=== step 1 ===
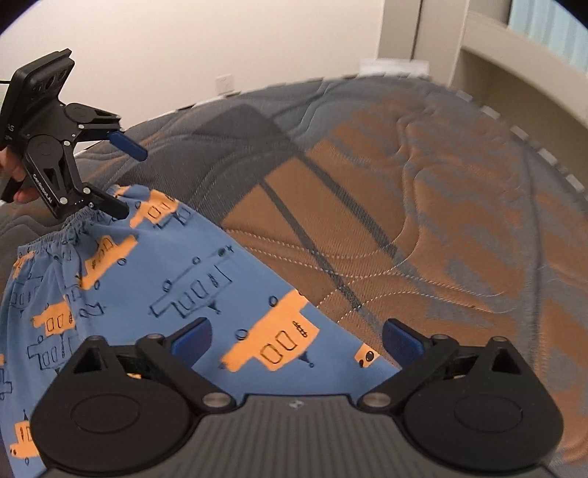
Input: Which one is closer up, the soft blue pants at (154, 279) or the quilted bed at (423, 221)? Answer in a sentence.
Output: It's the soft blue pants.
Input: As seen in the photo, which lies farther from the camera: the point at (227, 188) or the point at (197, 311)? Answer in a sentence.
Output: The point at (227, 188) is further away.
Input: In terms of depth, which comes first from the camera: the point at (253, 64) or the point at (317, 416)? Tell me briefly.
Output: The point at (317, 416), it seems.
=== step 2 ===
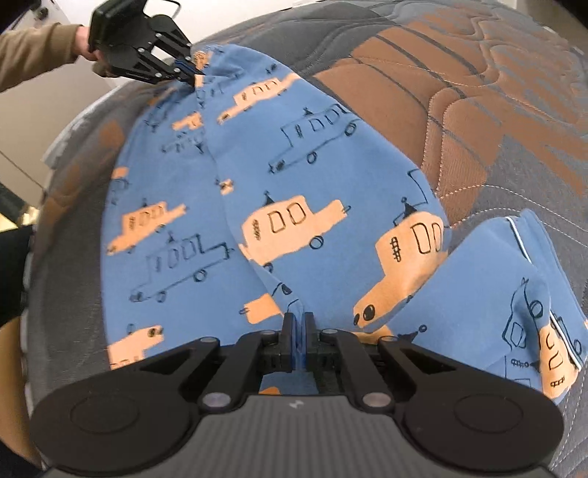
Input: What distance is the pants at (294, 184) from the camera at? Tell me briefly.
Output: Roughly 177 mm from the viewpoint.
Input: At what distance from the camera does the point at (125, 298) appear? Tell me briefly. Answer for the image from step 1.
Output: Roughly 207 mm from the viewpoint.
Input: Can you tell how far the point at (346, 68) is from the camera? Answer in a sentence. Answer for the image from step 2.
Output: The camera is 278 mm from the point at (346, 68).
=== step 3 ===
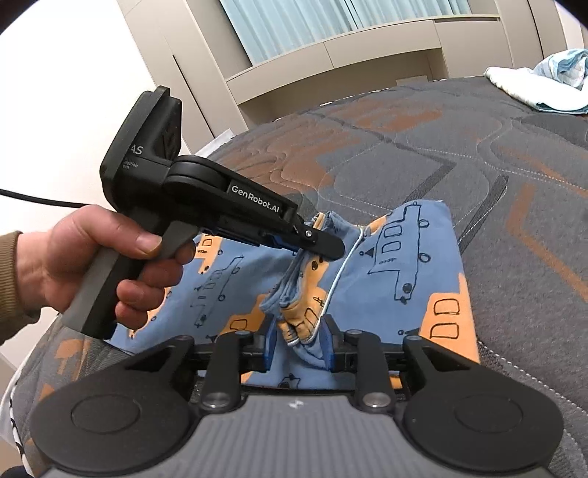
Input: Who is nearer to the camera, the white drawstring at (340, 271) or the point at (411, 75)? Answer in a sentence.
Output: The closer one is the white drawstring at (340, 271).
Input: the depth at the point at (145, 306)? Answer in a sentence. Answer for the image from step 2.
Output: I'd estimate 195 mm.
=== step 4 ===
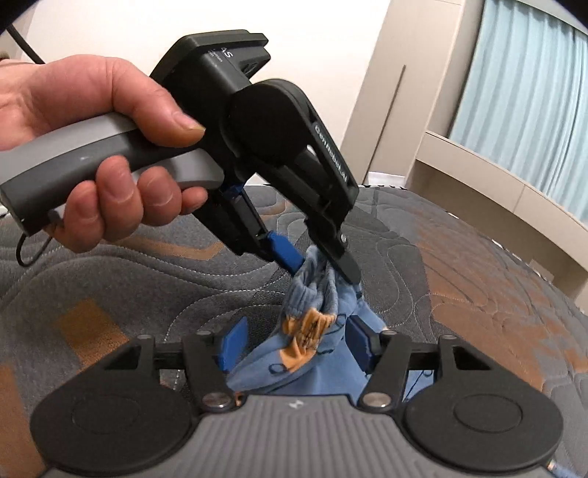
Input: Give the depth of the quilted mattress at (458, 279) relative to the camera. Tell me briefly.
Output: Depth: 327 mm.
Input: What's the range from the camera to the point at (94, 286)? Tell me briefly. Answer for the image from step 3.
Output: 141 mm.
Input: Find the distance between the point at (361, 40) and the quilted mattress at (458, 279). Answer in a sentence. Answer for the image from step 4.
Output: That's roughly 1984 mm.
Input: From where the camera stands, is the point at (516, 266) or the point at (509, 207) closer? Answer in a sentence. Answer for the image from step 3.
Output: The point at (516, 266) is in front.
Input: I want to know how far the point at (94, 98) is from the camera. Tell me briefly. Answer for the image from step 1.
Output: 951 mm, roughly.
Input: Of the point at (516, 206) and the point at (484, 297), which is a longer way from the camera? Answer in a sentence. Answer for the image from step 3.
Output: It would be the point at (516, 206).
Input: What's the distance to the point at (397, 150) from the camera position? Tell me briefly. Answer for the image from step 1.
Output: About 375 mm from the camera.
